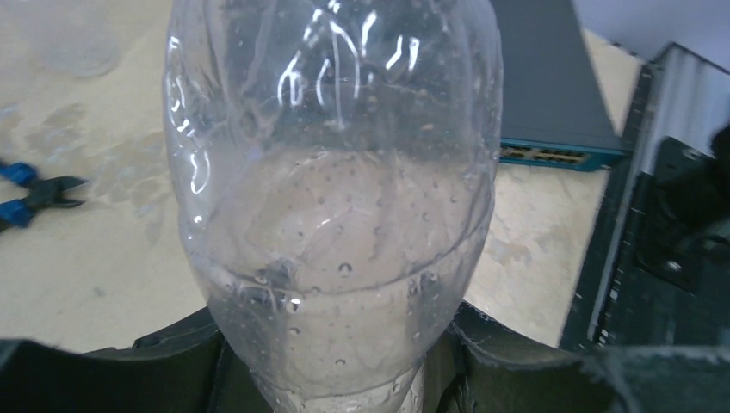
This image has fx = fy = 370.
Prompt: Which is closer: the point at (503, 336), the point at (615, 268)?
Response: the point at (503, 336)

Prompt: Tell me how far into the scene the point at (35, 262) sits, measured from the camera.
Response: roughly 11.9 in

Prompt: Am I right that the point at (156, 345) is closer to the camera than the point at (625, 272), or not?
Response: yes

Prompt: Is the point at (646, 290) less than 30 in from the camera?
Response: yes

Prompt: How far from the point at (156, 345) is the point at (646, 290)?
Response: roughly 18.1 in

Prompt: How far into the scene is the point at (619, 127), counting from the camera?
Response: roughly 19.2 in

